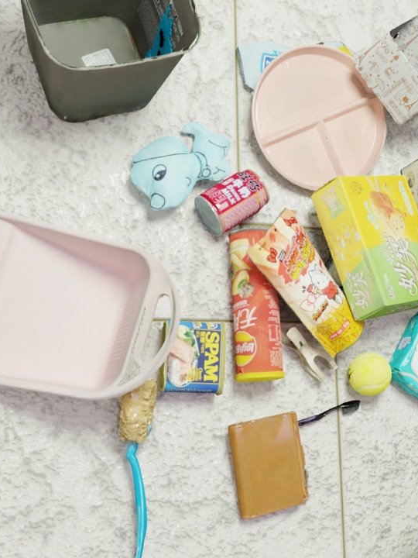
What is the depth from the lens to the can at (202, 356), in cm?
98.2
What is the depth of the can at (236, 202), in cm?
104.1
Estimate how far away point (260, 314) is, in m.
0.986
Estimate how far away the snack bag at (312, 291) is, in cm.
103.4
